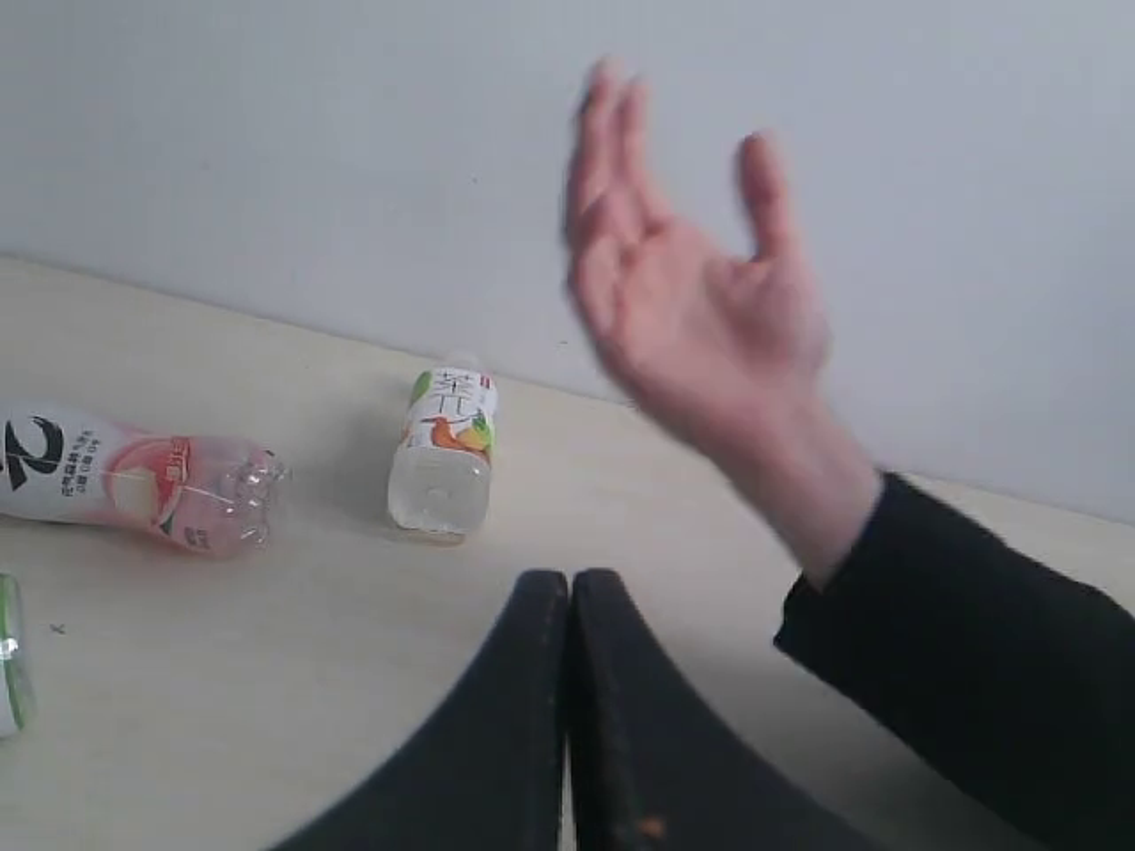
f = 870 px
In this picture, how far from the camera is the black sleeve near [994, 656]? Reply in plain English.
The depth of the black sleeve near [994, 656] is 31.5 centimeters.
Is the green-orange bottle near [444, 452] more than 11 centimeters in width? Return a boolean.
False
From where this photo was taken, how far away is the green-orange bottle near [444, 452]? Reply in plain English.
The range from the camera to the green-orange bottle near [444, 452] is 53.2 centimeters.
